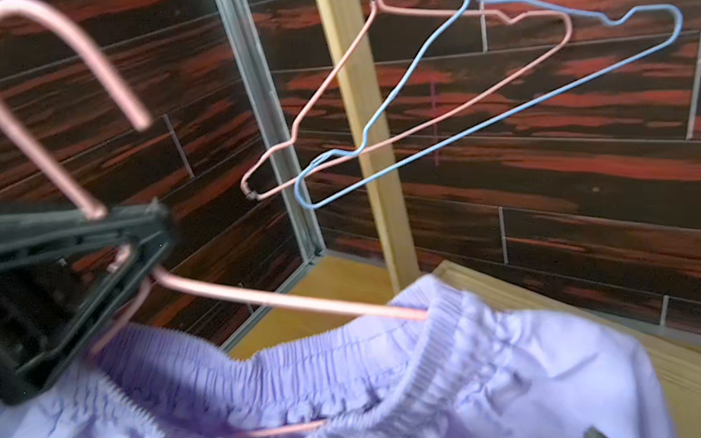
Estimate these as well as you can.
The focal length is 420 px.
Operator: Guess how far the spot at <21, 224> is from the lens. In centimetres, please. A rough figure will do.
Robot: 17 centimetres.
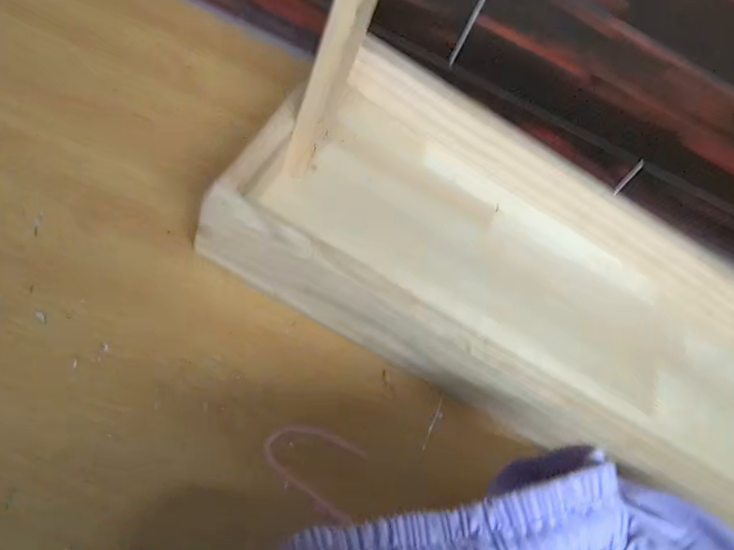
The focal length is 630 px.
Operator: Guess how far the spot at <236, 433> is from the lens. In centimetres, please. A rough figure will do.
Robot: 38 centimetres.
